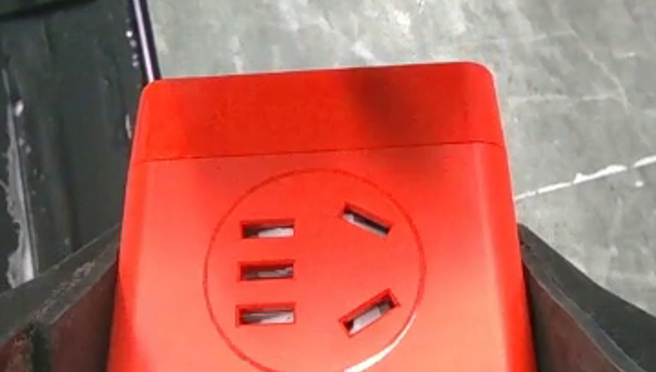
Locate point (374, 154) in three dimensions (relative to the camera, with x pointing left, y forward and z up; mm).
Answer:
(-7, 120, 5)

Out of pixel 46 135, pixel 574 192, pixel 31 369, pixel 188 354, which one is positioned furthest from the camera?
pixel 46 135

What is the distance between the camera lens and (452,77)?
0.411 feet

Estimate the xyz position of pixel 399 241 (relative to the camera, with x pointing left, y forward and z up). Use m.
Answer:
(-0.010, 0.114, -0.008)

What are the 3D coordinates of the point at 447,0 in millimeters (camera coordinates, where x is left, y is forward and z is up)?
(-56, 362, 86)

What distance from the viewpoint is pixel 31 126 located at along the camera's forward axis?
0.370 metres

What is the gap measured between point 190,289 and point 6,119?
0.289m

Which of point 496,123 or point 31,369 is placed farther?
point 496,123

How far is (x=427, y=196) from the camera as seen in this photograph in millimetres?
117

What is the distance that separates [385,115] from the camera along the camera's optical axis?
0.123 m

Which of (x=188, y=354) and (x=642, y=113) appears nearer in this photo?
(x=188, y=354)

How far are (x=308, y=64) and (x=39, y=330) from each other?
0.281 metres

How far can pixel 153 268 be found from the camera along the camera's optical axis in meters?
0.117

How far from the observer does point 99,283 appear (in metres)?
0.112

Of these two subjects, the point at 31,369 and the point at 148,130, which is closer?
the point at 31,369

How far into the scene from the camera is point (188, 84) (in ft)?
0.423

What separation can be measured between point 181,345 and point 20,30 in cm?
31.2

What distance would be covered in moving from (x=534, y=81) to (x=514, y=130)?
25 millimetres

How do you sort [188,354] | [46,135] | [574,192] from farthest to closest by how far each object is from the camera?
[46,135]
[574,192]
[188,354]

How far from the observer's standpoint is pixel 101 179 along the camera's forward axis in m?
0.362

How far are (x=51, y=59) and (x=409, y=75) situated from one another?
29.2 centimetres

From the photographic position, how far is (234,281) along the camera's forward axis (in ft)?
0.376

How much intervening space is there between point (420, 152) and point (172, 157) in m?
0.038
